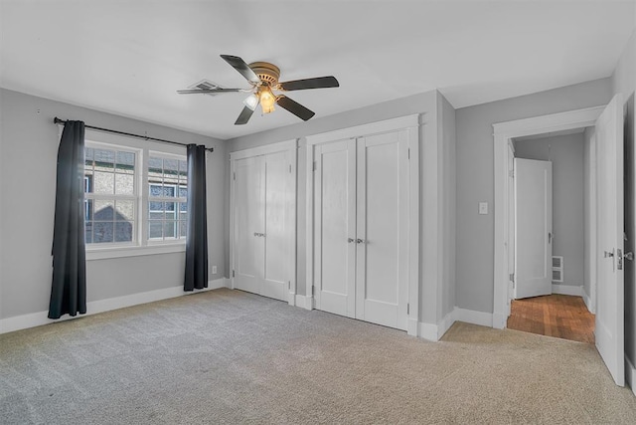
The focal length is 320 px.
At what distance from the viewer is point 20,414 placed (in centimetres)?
198

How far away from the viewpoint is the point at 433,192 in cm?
323

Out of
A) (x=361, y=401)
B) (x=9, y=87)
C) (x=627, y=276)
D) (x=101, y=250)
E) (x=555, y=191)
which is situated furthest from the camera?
(x=555, y=191)

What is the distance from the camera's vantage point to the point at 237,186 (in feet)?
17.1

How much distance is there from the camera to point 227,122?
175 inches

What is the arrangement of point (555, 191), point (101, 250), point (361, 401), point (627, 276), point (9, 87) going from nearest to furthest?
point (361, 401) → point (627, 276) → point (9, 87) → point (101, 250) → point (555, 191)

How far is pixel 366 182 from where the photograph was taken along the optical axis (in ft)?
12.1

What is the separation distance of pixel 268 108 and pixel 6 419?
261 centimetres

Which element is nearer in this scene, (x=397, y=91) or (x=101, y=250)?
(x=397, y=91)

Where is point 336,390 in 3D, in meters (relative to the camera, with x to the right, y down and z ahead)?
(0.13, 1.24, 2.25)

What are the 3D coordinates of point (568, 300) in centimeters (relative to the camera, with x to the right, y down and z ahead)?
(358, 125, 463)

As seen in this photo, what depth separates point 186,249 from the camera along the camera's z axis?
15.7 feet

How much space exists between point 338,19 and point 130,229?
12.4 feet

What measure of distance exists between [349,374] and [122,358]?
1.90m

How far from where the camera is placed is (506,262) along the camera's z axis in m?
3.49

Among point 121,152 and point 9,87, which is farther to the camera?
point 121,152

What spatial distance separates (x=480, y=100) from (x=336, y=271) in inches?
98.2

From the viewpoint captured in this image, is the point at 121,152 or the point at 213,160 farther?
the point at 213,160

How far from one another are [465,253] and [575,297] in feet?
8.32

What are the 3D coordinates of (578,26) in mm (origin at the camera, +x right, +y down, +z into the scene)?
(1727, -1230, 2146)

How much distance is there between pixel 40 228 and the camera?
3488mm

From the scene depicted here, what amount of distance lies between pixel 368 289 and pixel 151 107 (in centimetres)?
331

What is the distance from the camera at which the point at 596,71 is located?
2.79m
